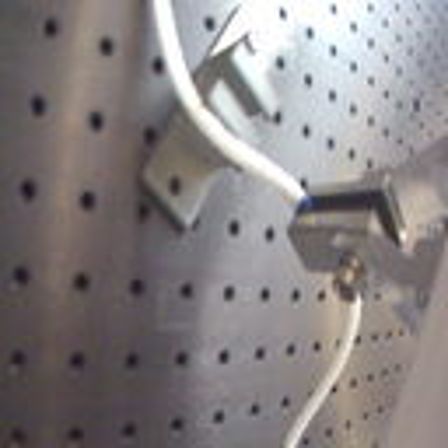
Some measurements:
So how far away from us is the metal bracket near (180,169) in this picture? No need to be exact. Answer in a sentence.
The metal bracket near (180,169) sits 0.16 metres from the camera.

